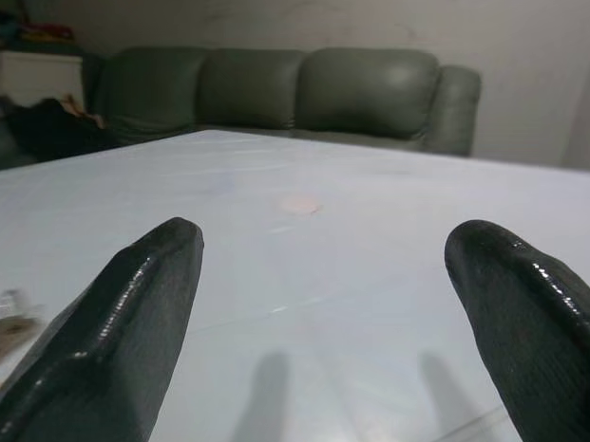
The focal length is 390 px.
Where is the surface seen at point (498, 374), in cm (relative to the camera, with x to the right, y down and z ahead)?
(4.2, 3.2, 8.0)

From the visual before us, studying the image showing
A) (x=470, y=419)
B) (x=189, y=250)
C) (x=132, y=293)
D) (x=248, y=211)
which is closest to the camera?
(x=132, y=293)

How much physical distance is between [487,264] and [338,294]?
0.588 ft

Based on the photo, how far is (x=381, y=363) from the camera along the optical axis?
0.654ft

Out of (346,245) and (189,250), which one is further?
(346,245)

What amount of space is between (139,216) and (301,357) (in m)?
0.240

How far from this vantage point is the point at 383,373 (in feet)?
0.634

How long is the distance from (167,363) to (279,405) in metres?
0.111

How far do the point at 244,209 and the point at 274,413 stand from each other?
25.7cm

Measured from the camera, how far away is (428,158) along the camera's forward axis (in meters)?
0.704

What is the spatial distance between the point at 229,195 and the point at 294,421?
1.011 ft

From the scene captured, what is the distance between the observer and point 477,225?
9.4 cm

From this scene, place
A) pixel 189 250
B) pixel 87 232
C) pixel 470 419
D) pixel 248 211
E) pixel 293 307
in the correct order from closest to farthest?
pixel 189 250
pixel 470 419
pixel 293 307
pixel 87 232
pixel 248 211

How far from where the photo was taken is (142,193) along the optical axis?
438mm

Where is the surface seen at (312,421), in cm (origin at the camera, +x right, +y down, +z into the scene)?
(0.7, 8.6, 16.5)

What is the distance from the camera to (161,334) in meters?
0.072

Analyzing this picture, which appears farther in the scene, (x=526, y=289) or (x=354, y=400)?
(x=354, y=400)

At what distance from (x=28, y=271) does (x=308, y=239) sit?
0.208m

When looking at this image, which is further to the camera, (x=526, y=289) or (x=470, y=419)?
(x=470, y=419)

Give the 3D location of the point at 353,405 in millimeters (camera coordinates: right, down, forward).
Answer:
(26, 83, 174)

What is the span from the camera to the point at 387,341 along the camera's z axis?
0.705ft

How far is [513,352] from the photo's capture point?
0.244 ft

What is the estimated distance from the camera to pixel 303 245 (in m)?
0.326
